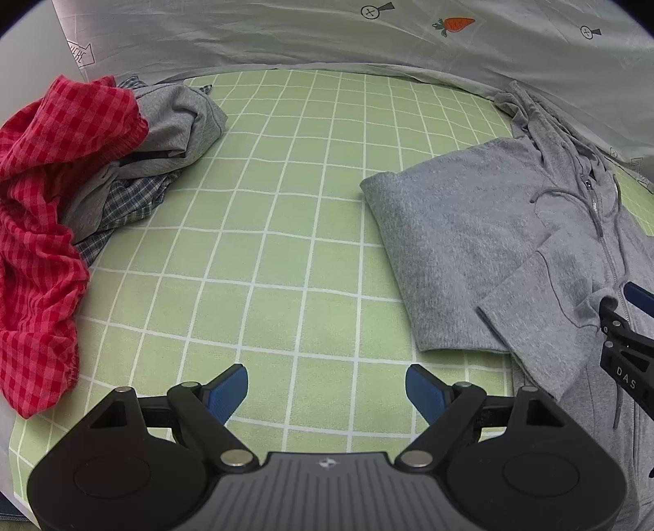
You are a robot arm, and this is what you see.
(1) So how far away from us is the spot at column 107, row 168 in this picture? Answer in a sentence.
Solution: The estimated depth of the spot at column 107, row 168 from the camera is 7.4 in.
(2) Which one's further back, the spot at column 121, row 249 or the spot at column 458, row 200? Answer in a sentence.
Solution: Of the two, the spot at column 121, row 249 and the spot at column 458, row 200, the farther is the spot at column 458, row 200.
(3) Say the depth of the spot at column 441, row 362. Answer in a sentence.
Solution: Relative to the camera, the spot at column 441, row 362 sits at a depth of 7.5 in.
(4) Find the distance between the spot at column 524, row 326 and the camera. Answer in a sentence.
Solution: From the lens, the spot at column 524, row 326 is about 7.3 in away.
(5) Where along the depth axis is the spot at column 86, row 233, counting from the camera? Answer in a sentence.
Solution: Relative to the camera, the spot at column 86, row 233 sits at a depth of 7.8 in.
(6) camera to the spot at column 332, row 471 distance pls
Answer in a sentence.
Solution: Looking through the camera, the spot at column 332, row 471 is about 2.2 in away.
